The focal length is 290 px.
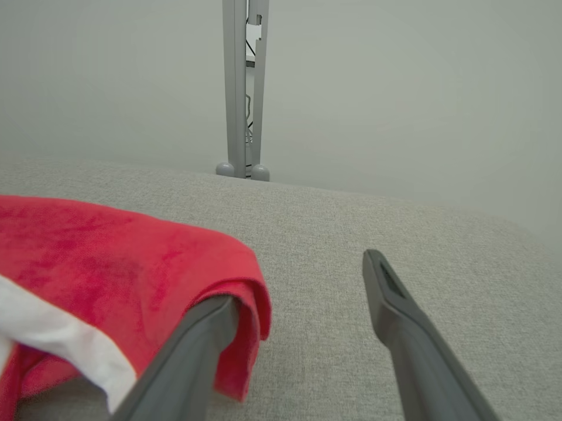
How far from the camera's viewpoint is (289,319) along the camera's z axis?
0.578 ft

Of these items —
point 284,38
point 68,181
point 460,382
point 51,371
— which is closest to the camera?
point 460,382

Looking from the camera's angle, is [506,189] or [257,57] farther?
[506,189]

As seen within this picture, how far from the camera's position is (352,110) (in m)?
0.547

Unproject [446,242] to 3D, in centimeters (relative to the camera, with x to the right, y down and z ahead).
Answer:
(16.1, 3.1, 26.8)

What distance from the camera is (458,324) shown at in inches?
7.36

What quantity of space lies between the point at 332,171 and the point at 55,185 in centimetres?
47.2

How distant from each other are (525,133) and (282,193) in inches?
20.94

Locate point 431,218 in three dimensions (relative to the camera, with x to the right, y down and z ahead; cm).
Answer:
(16.6, 0.9, 30.6)

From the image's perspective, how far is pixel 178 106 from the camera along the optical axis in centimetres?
56.6

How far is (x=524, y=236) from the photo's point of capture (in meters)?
0.301

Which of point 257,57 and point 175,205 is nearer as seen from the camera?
point 175,205

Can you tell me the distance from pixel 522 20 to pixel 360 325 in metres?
0.560

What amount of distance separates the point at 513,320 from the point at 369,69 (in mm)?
450

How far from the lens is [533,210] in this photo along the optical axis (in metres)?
0.616

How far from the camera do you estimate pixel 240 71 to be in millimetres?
529

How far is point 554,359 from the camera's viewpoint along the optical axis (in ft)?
0.559

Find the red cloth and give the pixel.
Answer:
(72,251)
